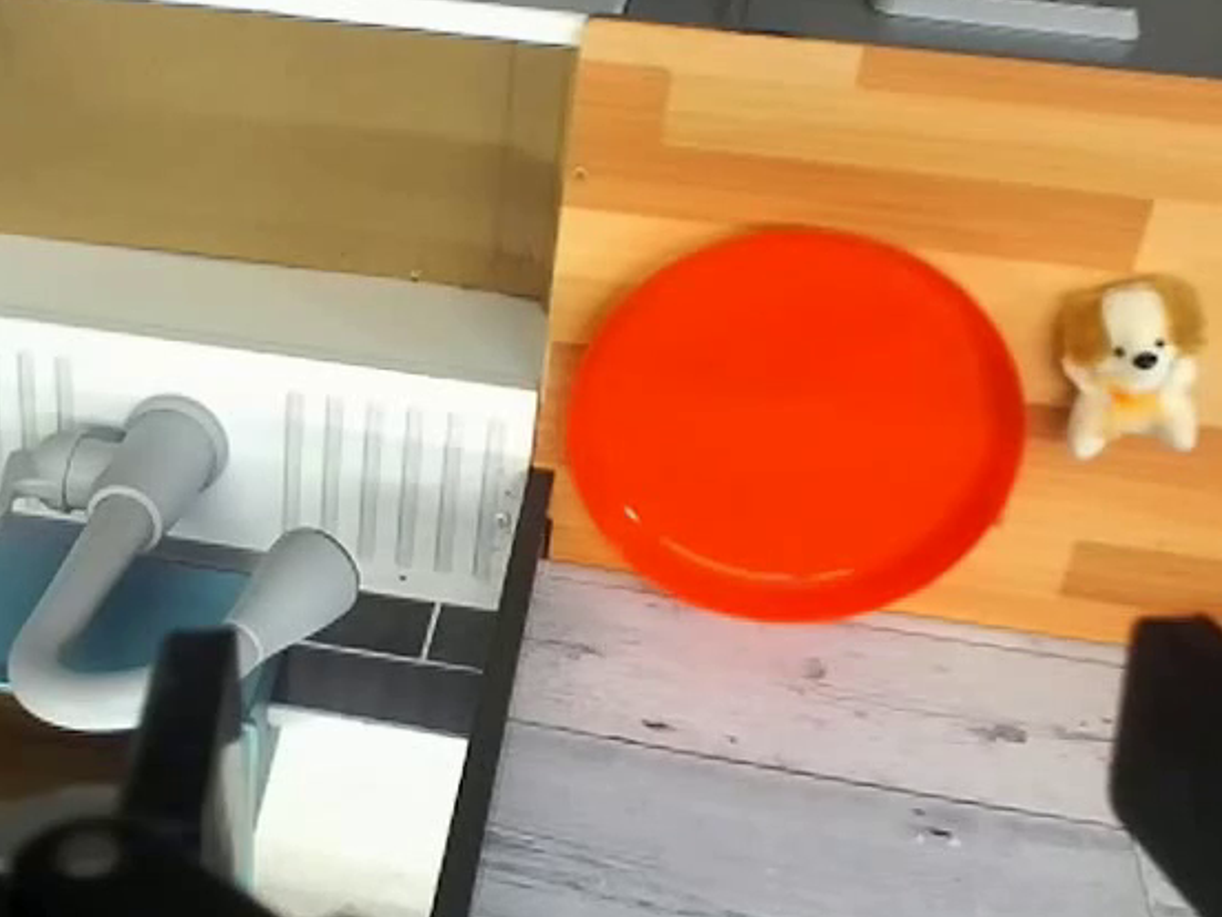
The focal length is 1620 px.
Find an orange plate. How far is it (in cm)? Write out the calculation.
Pixel: (795, 424)
Edges: (563, 425), (1026, 425)
Size in pixels = 1026 - 563 = 463 px
Actual size: about 19.1 cm
Depth = focal length * actual size / size in pixels = 1620 * 19.1 / 463 = 66.8 cm
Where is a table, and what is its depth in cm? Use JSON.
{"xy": [877, 136], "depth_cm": 62.8}
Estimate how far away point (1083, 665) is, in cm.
72.1
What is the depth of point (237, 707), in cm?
14.4
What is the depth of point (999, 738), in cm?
68.6
